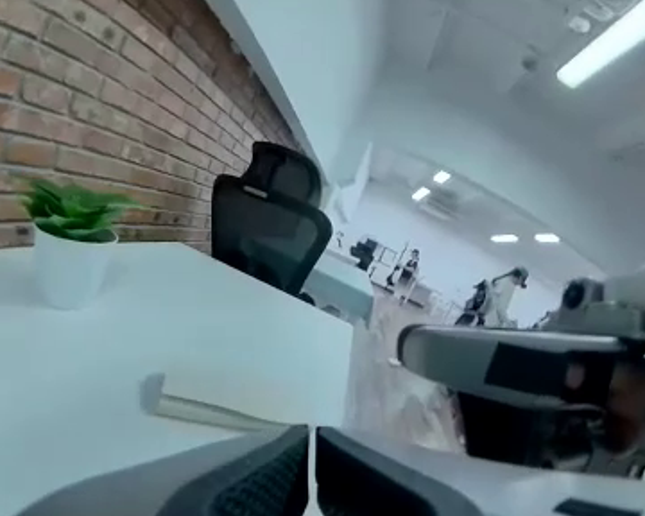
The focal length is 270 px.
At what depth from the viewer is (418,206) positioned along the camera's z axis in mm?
4792

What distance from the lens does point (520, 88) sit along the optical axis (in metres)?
2.500

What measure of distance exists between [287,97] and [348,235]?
398.2 centimetres

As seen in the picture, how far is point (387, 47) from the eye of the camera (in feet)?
8.480

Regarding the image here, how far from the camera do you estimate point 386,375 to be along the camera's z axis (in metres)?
2.376

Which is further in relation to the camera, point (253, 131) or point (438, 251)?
point (438, 251)

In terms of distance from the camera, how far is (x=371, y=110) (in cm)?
282.9

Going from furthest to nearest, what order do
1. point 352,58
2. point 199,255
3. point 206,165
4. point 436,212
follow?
point 436,212 → point 352,58 → point 206,165 → point 199,255

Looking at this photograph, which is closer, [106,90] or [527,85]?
[106,90]

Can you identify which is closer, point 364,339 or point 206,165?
point 206,165

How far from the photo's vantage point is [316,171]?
0.872 meters

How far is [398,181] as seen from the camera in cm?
478.7

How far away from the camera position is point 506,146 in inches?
106.18

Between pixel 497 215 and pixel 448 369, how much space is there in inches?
214.52

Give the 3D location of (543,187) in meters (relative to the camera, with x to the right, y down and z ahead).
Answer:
(2.589, -0.897, 2.694)

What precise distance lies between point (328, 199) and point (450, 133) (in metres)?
1.547

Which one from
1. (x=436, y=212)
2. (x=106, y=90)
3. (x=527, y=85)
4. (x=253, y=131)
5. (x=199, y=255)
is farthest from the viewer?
(x=436, y=212)

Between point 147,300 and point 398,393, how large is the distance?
2.273 metres

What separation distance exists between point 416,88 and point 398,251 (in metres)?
2.843

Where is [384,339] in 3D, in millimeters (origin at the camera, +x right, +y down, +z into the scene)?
(813, 1053, 3369)

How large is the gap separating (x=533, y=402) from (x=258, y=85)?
1361 millimetres

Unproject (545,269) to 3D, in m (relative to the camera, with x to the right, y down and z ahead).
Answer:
(4.270, 0.113, 4.386)

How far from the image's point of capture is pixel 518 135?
2656 millimetres
